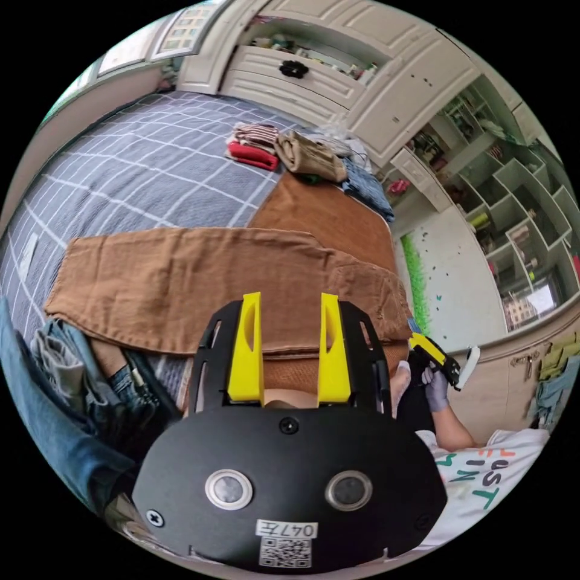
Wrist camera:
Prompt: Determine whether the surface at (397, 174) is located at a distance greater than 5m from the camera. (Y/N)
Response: N

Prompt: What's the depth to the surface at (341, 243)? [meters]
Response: Around 1.293m

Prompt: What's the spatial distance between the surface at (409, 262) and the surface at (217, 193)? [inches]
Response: Around 156.7in

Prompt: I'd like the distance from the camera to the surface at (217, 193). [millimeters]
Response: Around 968mm

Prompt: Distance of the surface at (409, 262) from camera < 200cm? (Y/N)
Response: N

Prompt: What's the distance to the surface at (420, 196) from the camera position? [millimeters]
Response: Around 3108mm

